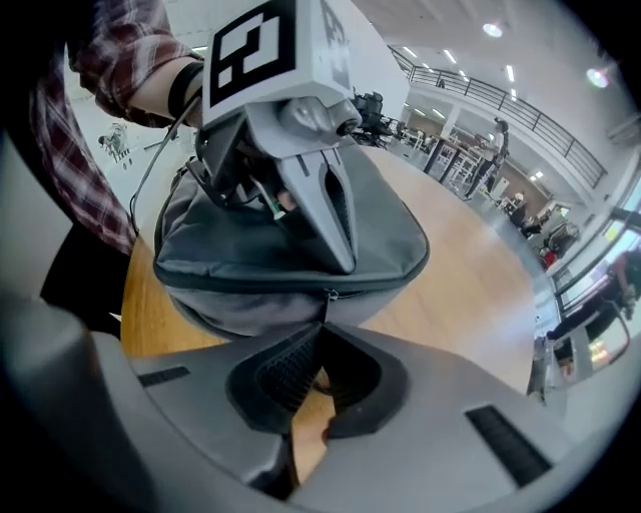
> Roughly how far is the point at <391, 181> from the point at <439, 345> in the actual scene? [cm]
Around 46 cm
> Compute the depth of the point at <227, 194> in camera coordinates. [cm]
Around 11 cm
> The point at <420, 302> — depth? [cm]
Around 18 cm
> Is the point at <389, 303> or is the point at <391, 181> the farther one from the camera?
The point at <391, 181>
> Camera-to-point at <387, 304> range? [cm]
Around 17 cm
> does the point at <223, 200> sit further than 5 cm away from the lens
Yes
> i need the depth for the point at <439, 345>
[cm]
Around 14 cm
